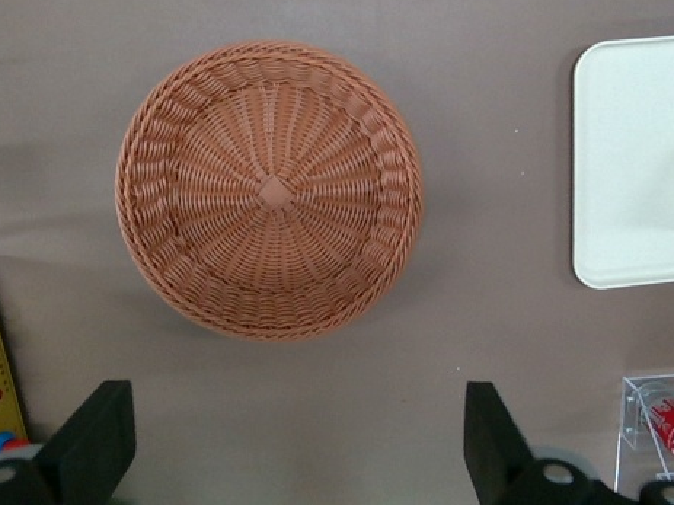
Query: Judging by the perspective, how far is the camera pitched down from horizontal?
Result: about 74 deg
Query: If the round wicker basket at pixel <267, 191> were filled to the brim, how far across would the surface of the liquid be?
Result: about 10.7 inches
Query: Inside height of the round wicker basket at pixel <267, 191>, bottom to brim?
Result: about 1.8 inches
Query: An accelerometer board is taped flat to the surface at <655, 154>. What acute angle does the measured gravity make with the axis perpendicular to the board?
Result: about 0 deg
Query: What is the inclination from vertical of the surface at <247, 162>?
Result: about 89 deg
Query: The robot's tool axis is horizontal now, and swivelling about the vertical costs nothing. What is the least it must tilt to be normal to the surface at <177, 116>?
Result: about 37 deg
